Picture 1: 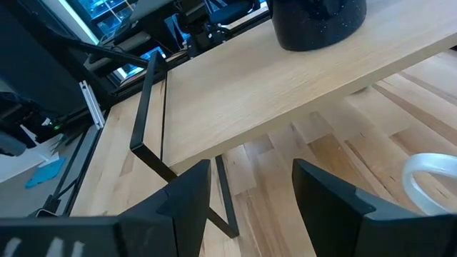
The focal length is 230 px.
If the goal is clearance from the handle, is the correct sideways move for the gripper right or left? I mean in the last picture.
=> left
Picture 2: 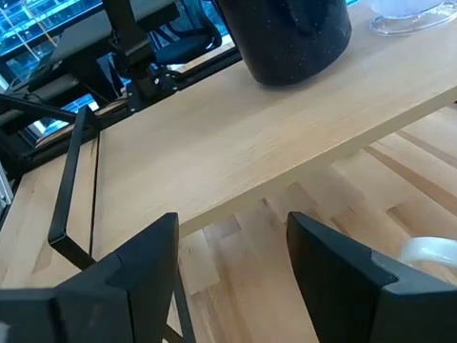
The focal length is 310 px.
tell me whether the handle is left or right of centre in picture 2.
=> right
